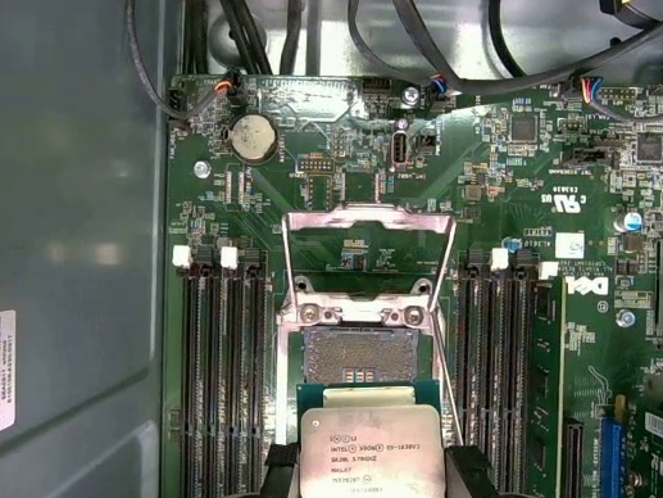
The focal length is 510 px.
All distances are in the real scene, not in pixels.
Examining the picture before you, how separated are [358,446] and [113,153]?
135 mm

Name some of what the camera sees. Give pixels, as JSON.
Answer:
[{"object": "cpu cover", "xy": [368, 217]}]

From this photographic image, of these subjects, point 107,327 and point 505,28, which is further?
point 505,28

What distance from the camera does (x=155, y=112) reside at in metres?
0.228

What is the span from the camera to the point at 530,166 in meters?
0.231

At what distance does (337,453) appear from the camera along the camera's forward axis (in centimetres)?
14.5

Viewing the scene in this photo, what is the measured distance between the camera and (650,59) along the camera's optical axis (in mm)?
244

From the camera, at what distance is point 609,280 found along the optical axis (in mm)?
228

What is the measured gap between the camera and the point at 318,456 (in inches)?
5.71

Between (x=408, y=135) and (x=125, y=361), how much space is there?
0.154 metres

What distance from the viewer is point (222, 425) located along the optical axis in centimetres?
22.9

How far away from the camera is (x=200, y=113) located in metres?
0.236

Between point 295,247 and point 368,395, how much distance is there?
9.5 cm

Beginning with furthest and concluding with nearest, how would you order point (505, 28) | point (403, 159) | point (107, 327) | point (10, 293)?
1. point (505, 28)
2. point (403, 159)
3. point (107, 327)
4. point (10, 293)

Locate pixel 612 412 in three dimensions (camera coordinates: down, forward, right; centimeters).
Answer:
(7.5, 22.5, 12.8)

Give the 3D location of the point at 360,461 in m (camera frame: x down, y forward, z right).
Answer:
(0.062, 0.145, 0.009)

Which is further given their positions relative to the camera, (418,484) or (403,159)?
(403,159)

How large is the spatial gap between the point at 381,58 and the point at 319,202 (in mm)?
78
